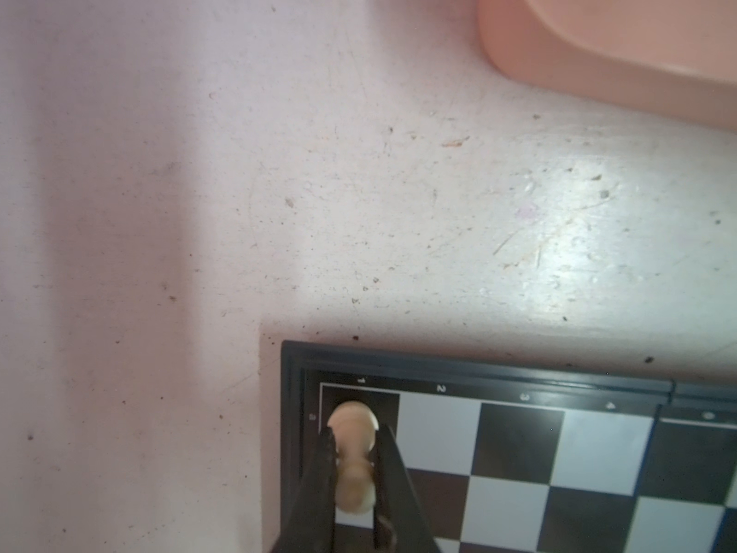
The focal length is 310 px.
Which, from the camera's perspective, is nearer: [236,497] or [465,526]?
[465,526]

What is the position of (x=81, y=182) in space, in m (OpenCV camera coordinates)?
(-0.115, -0.035, 0.115)

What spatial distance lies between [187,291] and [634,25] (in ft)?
0.577

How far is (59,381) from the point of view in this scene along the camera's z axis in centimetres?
13.5

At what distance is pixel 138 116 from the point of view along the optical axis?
0.110 metres

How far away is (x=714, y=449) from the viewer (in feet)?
0.355

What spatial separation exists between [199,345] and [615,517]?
0.167 metres

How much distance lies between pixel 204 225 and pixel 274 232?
0.093 feet

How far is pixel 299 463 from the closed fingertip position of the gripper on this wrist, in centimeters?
3.2

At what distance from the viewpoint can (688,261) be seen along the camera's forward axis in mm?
116

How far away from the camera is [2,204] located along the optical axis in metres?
0.118

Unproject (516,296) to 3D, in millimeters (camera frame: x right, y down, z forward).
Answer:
(55, 7, 120)

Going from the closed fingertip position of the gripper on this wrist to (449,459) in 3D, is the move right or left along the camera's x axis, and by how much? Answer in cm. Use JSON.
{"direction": "right", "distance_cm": 3.5}

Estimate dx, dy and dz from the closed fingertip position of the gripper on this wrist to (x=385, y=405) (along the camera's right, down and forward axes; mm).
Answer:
(13, -8, 14)

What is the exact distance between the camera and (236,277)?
12.2cm

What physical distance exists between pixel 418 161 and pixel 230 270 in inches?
3.25

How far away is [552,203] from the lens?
0.113 meters

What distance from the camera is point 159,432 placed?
0.455 ft

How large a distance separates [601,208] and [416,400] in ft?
0.295

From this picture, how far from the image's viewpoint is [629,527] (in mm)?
115

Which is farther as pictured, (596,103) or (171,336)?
(171,336)

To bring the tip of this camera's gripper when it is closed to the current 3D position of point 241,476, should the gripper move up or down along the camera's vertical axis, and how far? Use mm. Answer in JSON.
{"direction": "down", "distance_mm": 37}

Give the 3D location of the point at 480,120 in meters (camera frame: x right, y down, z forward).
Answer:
(0.038, -0.050, 0.108)

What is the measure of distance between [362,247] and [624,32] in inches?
4.03

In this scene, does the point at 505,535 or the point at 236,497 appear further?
the point at 236,497
